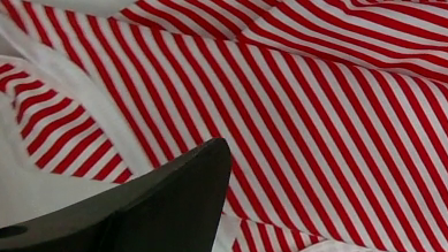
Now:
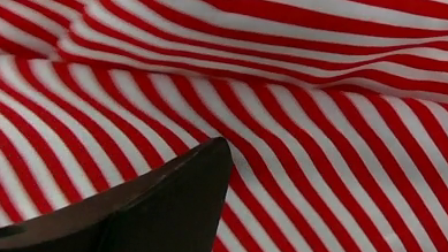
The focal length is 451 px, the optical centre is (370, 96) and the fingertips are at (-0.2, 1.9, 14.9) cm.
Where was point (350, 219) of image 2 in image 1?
[397, 151]
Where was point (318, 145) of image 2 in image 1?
[381, 105]
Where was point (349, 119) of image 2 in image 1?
[401, 91]
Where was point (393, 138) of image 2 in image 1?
[425, 103]
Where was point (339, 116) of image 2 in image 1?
[395, 89]
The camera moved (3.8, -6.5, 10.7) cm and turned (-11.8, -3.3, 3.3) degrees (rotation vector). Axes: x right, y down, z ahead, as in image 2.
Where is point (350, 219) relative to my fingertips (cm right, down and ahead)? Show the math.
Same point in image 1: (397, 151)
Lens distortion: small
With the camera's turn undone = (397, 151) rotated by (11.8, 3.3, -3.3) degrees = (424, 55)
Parallax in y = 55 - 219 = -164 px
Pixels from centre = 55 - 96 = -41 px
Depth = (focal length × move down - pixels from centre × move ahead) / parallax = (451 × (-6.5) - (-41) × 10.7) / (-164) = (-2931.5 - (-438.7)) / (-164) = -2492.8 / (-164) = 15.2 cm
Right of the camera = (x - centre x) × depth / focal length = (350 - 370) × 15.2 / 451 = -0.7 cm
Down from the camera = (y - centre y) × depth / focal length = (219 - 96) × 15.2 / 451 = 4.1 cm
Offset = (right, down, depth) - fingertips = (-0.7, 4.1, 15.2) - (-0.2, 1.9, 14.9) = (-0.5, 2.2, 0.3) cm
Between the fingers? maybe
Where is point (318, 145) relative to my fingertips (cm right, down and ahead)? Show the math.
Same point in image 1: (381, 105)
Lens distortion: small
With the camera's turn undone = (381, 105) rotated by (11.8, 3.3, -3.3) degrees = (405, 10)
Parallax in y = 10 - 145 = -135 px
Pixels from centre = 10 - 96 = -86 px
Depth = (focal length × move down - pixels from centre × move ahead) / parallax = (451 × (-6.5) - (-86) × 10.7) / (-135) = (-2931.5 - (-920.2)) / (-135) = -2011.3 / (-135) = 14.9 cm
Right of the camera = (x - centre x) × depth / focal length = (318 - 370) × 14.9 / 451 = -1.7 cm
Down from the camera = (y - centre y) × depth / focal length = (145 - 96) × 14.9 / 451 = 1.6 cm
Offset = (right, down, depth) - fingertips = (-1.7, 1.6, 14.9) - (-0.2, 1.9, 14.9) = (-1.5, -0.3, 0.0) cm
Between the fingers? yes
